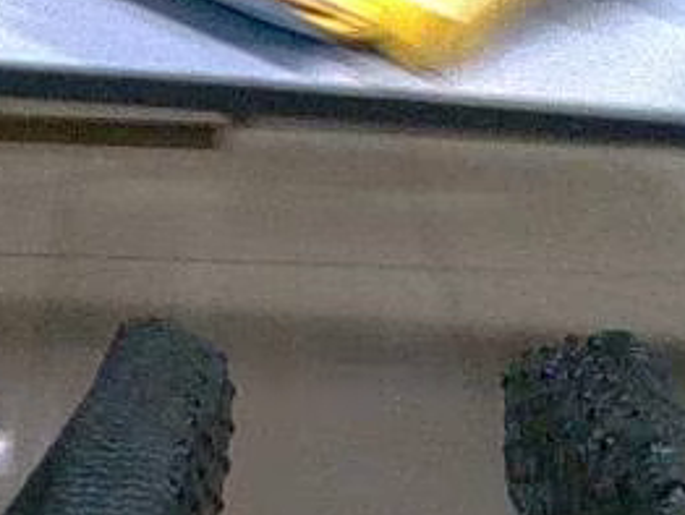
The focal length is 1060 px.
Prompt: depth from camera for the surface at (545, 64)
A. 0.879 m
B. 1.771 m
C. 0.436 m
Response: C.

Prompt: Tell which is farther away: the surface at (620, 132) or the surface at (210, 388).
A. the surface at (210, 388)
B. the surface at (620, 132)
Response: B.

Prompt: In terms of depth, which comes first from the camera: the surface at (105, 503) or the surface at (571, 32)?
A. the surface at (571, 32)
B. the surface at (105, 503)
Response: B.

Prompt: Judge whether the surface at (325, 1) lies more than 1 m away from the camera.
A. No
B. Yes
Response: A.

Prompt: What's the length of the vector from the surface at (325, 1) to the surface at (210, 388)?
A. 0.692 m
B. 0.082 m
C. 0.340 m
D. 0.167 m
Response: C.

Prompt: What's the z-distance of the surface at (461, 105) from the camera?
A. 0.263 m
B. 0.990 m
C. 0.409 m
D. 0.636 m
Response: C.

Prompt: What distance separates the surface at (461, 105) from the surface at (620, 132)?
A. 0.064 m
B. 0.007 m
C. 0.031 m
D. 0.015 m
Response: A.

